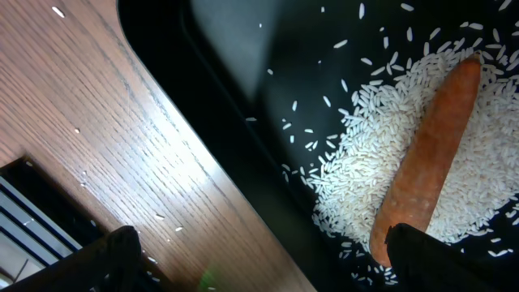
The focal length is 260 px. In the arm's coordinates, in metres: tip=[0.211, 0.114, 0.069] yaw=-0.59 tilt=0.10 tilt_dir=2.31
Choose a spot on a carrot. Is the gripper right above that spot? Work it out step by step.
Carrot: pixel (415, 189)
Where the gripper would land: (272, 148)
Error right in the image ≈ 0.080 m
Error up in the image ≈ -0.009 m
Image right, in the arm's axes = (cos(yaw), sin(yaw)) = (cos(-0.59), sin(-0.59)) = (0.831, -0.556)
Image up, in the arm's axes = (-sin(yaw), cos(yaw)) = (0.556, 0.831)
Move = error right × image right + error up × image up = 0.080 × (0.831, -0.556) + (-0.009) × (0.556, 0.831) = (0.061, -0.052) m
Goal = tip + move = (0.211, 0.114) + (0.061, -0.052) = (0.272, 0.062) m
Length of the move = √(0.061² + (-0.052)²) = 0.080 m
Lined up (within 0.02 m)? 0.080 ≥ 0.02, so no
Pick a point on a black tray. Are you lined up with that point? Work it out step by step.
Black tray: pixel (204, 48)
Where the gripper would land: (272, 148)
Error right in the image ≈ -0.039 m
Error up in the image ≈ 0.058 m
Image right, in the arm's axes = (cos(yaw), sin(yaw)) = (cos(-0.59), sin(-0.59)) = (0.831, -0.556)
Image up, in the arm's axes = (-sin(yaw), cos(yaw)) = (0.556, 0.831)
Move = error right × image right + error up × image up = -0.039 × (0.831, -0.556) + 0.058 × (0.556, 0.831) = (0.000, 0.070) m
Goal = tip + move = (0.211, 0.114) + (0.000, 0.070) = (0.211, 0.184) m
Length of the move = √(0.000² + 0.070²) = 0.070 m
Lined up (within 0.02 m)? 0.070 ≥ 0.02, so no
